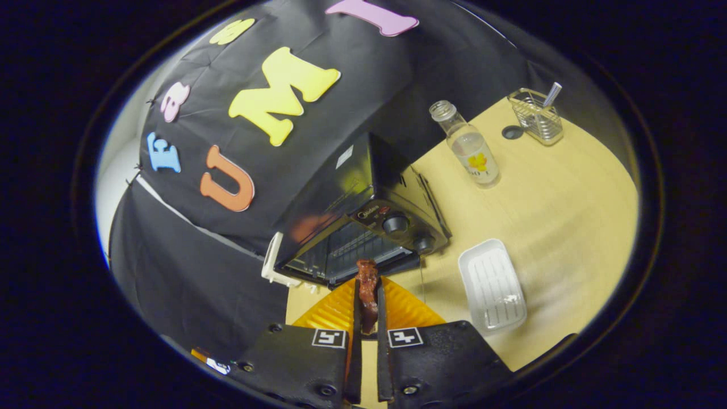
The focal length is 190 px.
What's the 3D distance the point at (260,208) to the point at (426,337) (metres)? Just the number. 0.869
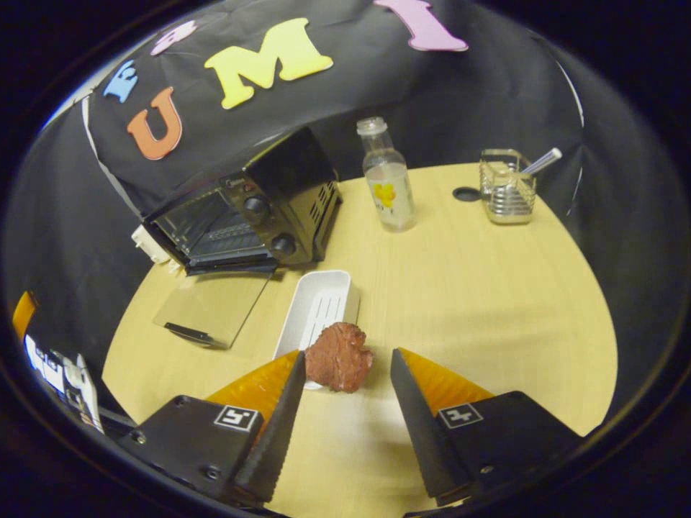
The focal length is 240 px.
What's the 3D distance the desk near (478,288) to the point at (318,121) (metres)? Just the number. 0.596
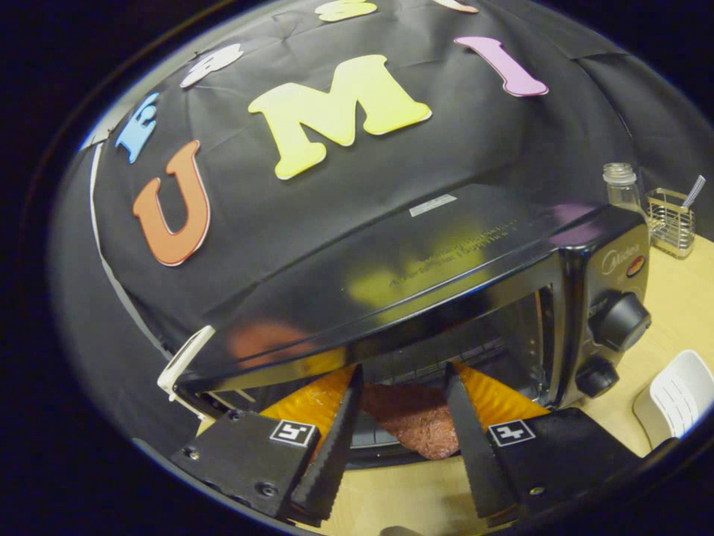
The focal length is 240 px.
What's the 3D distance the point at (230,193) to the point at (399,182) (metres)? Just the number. 0.375
